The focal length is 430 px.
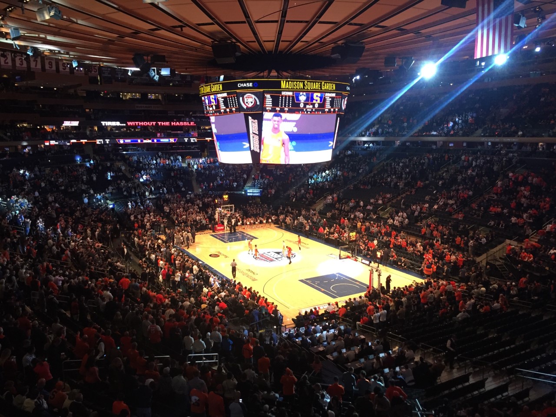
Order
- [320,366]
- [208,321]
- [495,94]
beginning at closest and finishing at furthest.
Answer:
[320,366] → [208,321] → [495,94]

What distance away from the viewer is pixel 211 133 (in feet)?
165

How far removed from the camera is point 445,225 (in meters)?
23.8

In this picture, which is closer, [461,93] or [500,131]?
[500,131]

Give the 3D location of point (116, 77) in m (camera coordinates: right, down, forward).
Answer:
(-15.51, -12.55, 40.91)

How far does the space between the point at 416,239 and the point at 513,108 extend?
1195 centimetres

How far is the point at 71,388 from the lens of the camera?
23.9ft

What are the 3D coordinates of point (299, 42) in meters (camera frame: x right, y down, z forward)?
(0.51, -4.02, 10.29)

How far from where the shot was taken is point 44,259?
588 inches

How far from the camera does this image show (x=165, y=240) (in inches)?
1011

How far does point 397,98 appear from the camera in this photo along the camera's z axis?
3788 cm

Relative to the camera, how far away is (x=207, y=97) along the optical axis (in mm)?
15859

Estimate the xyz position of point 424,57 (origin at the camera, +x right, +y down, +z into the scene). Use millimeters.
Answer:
(4815, -4943, 13977)

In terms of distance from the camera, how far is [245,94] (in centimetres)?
1452

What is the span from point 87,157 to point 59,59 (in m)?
28.0

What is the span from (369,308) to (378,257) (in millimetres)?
9563

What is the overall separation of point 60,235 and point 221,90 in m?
10.3

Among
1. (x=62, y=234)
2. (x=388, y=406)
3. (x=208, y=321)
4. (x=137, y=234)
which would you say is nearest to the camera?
(x=388, y=406)

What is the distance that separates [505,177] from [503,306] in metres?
14.3

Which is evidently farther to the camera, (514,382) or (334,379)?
(514,382)

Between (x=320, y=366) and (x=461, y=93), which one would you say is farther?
(x=461, y=93)

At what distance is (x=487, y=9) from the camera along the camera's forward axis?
709 cm

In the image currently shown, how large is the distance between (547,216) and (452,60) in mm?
8847
